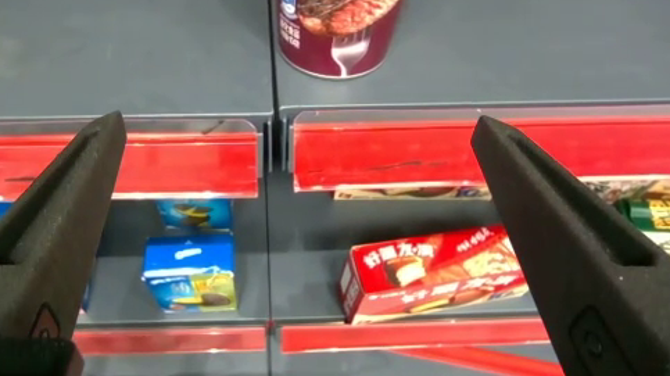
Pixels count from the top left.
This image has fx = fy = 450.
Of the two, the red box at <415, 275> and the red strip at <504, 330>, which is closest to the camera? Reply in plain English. The closer one is the red box.
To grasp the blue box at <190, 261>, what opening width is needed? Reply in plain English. Roughly 10 cm.
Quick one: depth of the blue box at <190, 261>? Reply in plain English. About 49 cm from the camera.
